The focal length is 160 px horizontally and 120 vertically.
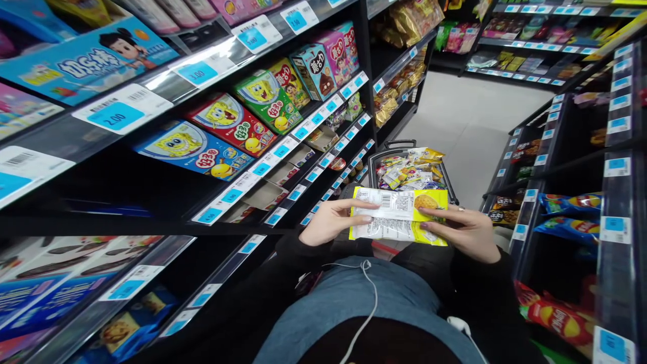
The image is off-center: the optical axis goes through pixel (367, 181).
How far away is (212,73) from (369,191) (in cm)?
33.1

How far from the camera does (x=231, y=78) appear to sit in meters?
0.302

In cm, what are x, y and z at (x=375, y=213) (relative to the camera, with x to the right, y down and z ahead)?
(1.1, 6.1, 23.1)

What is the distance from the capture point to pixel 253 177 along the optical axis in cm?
40.5

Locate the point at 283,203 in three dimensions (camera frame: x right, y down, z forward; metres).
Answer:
(-0.304, 0.109, 0.593)

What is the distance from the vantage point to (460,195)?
1178 mm

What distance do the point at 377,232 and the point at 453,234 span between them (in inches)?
3.93

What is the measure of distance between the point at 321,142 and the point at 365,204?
561 mm

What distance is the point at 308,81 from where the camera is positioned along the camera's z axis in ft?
1.413

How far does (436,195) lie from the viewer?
0.241 m

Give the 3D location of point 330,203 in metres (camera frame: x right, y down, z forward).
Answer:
(-0.053, 0.045, 0.238)

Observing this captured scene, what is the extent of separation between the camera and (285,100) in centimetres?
38.1

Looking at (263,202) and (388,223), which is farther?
(263,202)

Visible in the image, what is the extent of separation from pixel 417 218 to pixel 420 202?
0.099 ft

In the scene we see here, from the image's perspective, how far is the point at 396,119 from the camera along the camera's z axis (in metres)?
1.475

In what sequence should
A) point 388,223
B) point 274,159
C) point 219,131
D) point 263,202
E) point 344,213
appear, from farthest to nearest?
point 263,202 → point 274,159 → point 219,131 → point 344,213 → point 388,223

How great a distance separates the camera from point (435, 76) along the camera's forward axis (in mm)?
1747

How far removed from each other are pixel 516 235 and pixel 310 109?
95.2cm

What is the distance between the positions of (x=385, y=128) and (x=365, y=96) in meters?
0.747

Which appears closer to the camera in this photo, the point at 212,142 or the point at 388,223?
the point at 388,223

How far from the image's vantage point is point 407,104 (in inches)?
59.83

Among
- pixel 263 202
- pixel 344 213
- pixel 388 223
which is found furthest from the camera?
pixel 263 202
